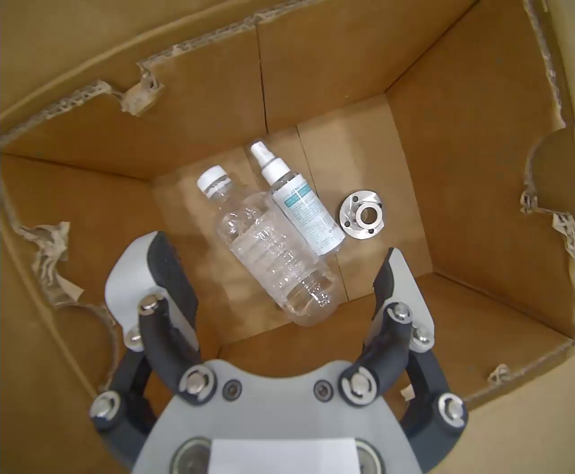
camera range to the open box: 16.7 cm
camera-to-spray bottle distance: 21.5 cm
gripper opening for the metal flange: 4.9 cm
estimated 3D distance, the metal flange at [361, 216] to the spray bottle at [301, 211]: 8.1 cm
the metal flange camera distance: 24.9 cm
